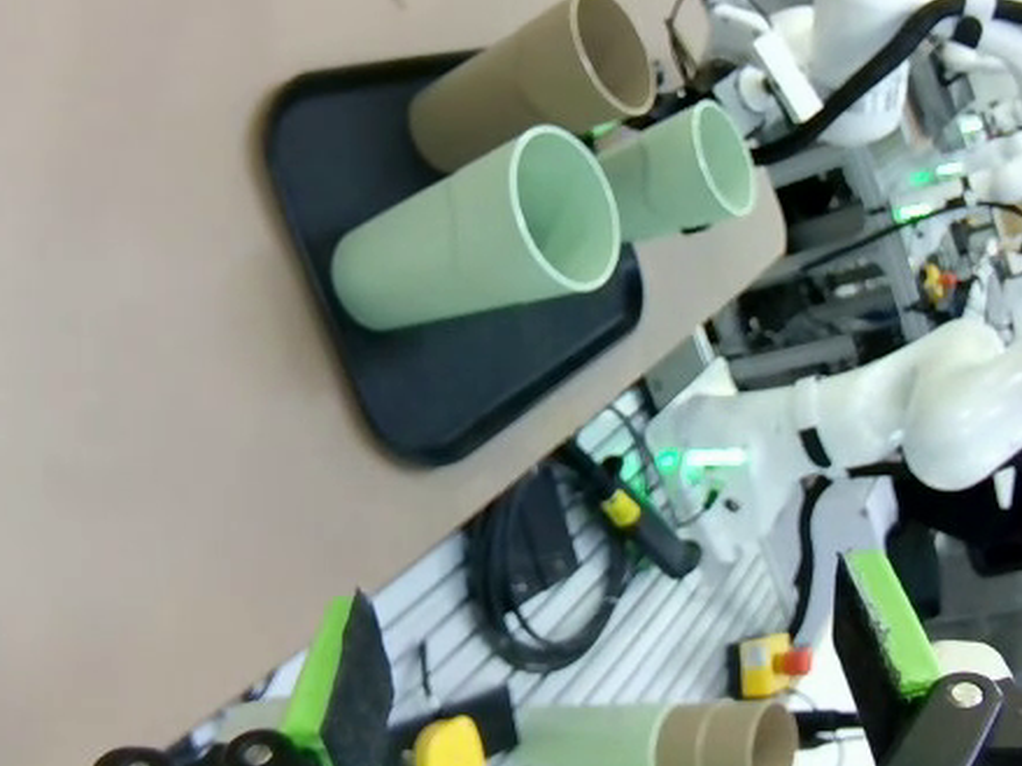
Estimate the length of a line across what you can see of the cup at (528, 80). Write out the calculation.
Physical size ≈ 16.5 cm
Endpoints: (411, 119), (641, 43)
Size in the image = √((641 - 411)² + (119 - 43)²) = 242 px
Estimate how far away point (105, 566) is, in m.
0.345
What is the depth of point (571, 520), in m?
0.838
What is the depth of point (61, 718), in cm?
30.2
